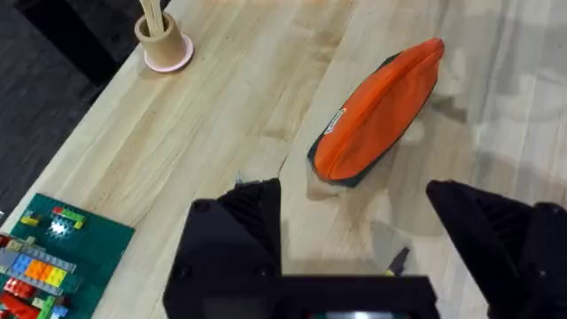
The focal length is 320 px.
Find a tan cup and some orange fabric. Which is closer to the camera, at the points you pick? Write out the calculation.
Tan cup: pixel (164, 47), depth ≈ 47.3 cm
Orange fabric: pixel (381, 109), depth ≈ 37.0 cm
Compare the depths: 37.0 < 47.3
Closer: orange fabric
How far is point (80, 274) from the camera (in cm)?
39.7
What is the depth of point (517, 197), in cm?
39.7
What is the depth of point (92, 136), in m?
0.479
